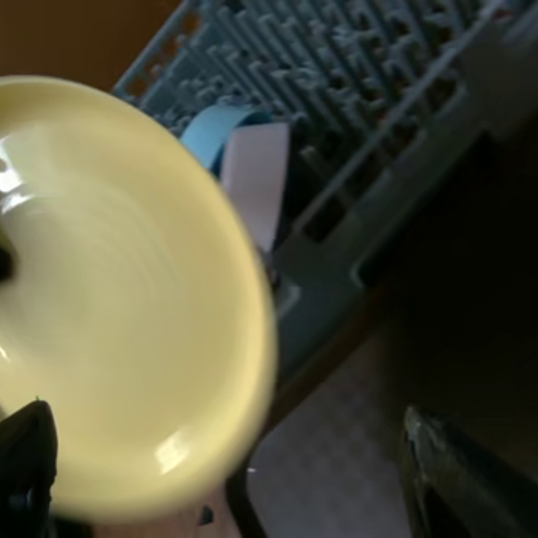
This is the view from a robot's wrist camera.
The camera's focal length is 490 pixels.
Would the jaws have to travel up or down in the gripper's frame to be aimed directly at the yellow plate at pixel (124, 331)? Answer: down
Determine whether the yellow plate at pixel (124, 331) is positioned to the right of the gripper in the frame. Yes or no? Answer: no
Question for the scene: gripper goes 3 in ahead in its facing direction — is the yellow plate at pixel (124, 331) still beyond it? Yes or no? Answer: yes
